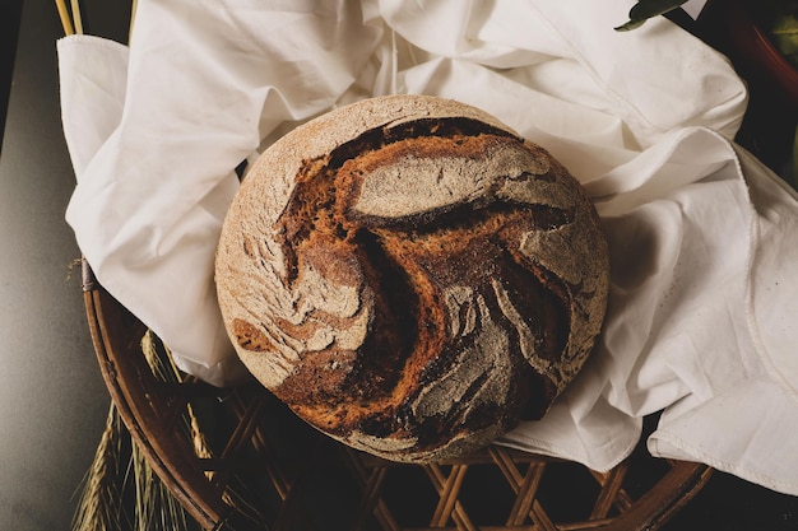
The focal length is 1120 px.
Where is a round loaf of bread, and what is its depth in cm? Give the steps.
Location: (411, 275)
Edge pixels: (223, 241), (602, 313)
Size in pixels = √((602 − 223)² + (313 − 241)²) = 386 px
Real size ≈ 22.5 cm
Distance from the camera = focal length × real size / size in pixels = 1120 × 22.5 / 386 = 65.3 cm
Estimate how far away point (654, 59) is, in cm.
70.3
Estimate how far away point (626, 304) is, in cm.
72.2
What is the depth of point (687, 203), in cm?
70.8
